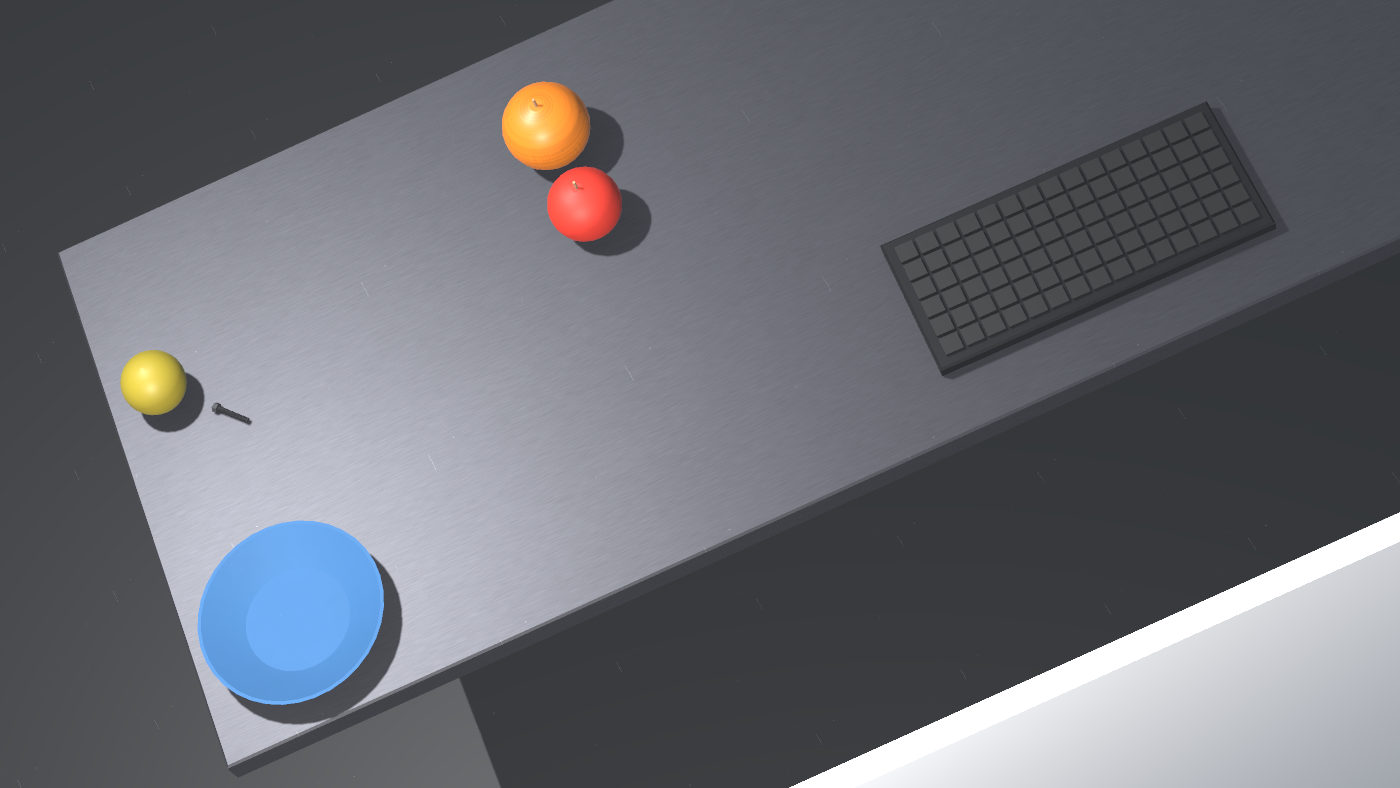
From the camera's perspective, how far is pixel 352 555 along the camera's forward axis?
2336 mm

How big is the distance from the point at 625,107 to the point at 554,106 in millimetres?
90

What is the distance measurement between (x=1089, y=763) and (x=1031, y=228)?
45.3 centimetres

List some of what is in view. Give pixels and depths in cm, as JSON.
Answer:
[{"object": "keyboard", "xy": [1076, 238], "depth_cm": 232.6}, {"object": "ball", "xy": [153, 382], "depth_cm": 240.2}]

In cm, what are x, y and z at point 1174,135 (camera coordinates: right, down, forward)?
(39.8, -21.7, 234.7)

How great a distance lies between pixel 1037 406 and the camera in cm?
230.1

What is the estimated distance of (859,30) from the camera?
8.100 feet

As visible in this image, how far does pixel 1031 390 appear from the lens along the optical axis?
2.297m

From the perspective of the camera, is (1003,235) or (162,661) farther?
(162,661)

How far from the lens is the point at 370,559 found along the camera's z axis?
91.54 inches

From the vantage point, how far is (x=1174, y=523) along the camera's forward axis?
3140 millimetres

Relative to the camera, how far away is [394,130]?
252.1 cm

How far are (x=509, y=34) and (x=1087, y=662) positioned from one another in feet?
5.777

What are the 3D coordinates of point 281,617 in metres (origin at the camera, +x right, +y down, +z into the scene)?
(-0.350, 0.187, 2.341)

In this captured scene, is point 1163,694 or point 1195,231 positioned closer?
point 1163,694

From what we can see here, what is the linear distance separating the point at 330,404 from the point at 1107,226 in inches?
26.82

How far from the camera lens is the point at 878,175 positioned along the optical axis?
240.6cm

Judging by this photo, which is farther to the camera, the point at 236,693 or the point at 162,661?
the point at 162,661
